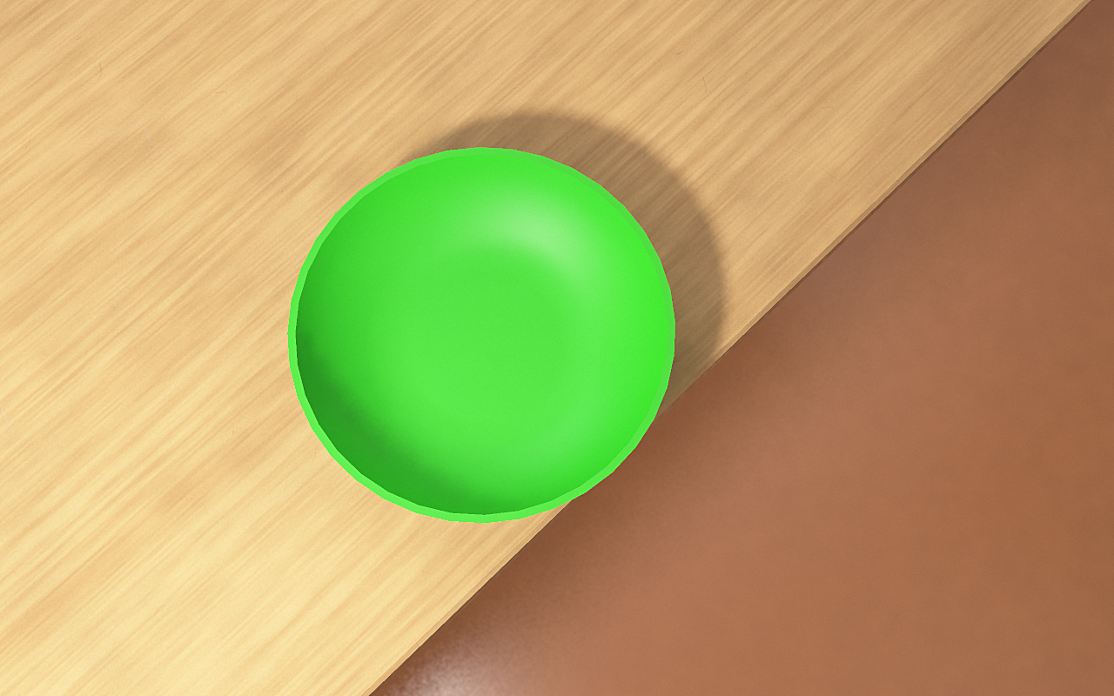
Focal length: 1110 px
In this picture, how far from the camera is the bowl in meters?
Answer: 0.445
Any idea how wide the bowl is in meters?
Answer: 0.145
